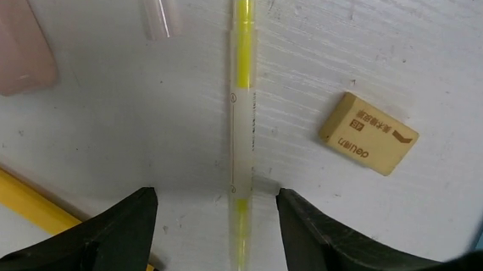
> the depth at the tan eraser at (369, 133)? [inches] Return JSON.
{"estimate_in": 5.1}
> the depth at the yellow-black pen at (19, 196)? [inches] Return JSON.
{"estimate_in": 5.6}
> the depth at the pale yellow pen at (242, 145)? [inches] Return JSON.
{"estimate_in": 5.6}
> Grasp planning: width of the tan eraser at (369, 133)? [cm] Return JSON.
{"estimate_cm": 2.2}
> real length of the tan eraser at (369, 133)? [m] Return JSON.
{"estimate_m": 0.034}
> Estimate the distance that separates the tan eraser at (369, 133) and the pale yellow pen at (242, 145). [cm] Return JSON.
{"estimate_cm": 5.1}
